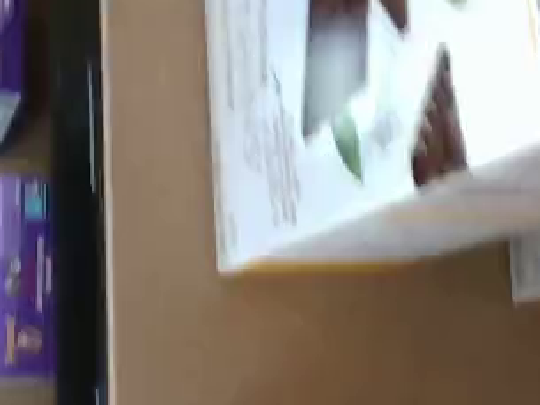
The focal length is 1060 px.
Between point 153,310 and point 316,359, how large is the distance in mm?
48

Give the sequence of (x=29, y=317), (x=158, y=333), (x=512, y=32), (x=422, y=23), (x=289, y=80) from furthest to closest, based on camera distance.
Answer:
1. (x=29, y=317)
2. (x=158, y=333)
3. (x=289, y=80)
4. (x=422, y=23)
5. (x=512, y=32)

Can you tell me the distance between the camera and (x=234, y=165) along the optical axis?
0.276m

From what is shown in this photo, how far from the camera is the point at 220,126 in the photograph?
28.8 cm

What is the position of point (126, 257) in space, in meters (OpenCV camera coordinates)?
(-0.038, 0.015, 0.282)

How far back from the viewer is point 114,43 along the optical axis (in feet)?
0.963

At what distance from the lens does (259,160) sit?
0.846ft

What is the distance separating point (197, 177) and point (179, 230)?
1.6 cm

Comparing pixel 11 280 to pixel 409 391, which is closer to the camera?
pixel 409 391

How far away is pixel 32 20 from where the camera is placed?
0.985m

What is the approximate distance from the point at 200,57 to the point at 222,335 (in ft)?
0.256

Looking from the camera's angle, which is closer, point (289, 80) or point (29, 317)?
point (289, 80)

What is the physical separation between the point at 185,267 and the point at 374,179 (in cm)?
9.8

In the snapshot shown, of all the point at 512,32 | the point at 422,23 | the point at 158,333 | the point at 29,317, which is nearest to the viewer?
the point at 512,32

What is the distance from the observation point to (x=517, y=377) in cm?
31.6

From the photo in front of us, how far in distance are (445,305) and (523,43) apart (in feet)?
0.539

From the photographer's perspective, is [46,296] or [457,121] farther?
[46,296]

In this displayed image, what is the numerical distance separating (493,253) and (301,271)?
0.222 ft

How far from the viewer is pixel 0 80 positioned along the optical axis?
74.4cm

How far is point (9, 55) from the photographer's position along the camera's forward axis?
2.454 feet

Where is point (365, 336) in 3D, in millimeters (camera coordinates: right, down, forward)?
(27, 38, 302)

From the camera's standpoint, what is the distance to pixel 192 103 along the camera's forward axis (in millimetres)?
298

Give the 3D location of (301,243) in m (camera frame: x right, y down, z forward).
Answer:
(0.007, 0.009, 0.242)
